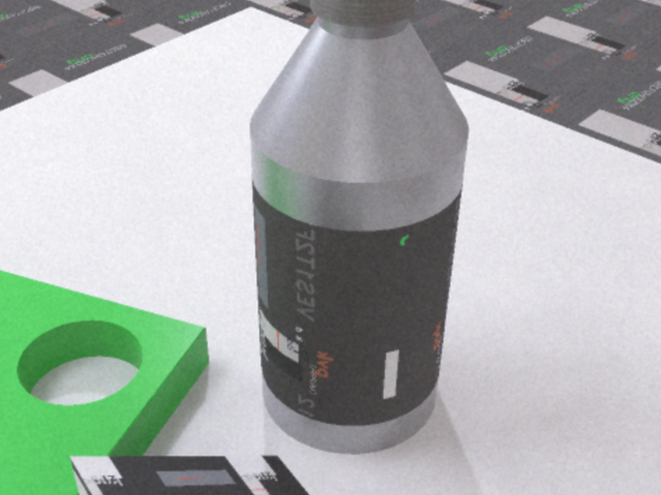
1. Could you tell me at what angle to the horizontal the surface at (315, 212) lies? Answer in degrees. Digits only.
90
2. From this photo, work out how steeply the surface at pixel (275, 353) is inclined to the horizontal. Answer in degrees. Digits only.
90
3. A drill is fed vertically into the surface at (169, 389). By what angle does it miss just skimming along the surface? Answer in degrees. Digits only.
1
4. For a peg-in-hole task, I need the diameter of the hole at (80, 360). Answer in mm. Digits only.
46
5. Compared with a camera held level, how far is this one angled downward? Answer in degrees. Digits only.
36
